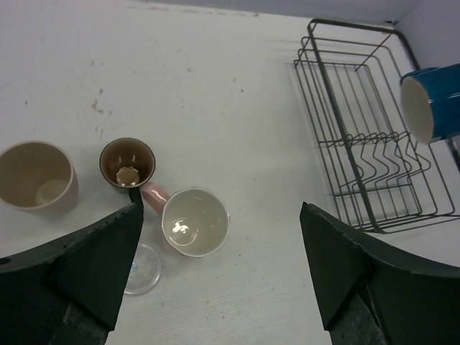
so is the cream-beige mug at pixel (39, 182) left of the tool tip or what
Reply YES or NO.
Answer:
YES
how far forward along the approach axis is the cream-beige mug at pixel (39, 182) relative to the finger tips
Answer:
6.3 inches
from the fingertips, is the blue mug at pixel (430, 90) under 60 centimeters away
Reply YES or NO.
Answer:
YES
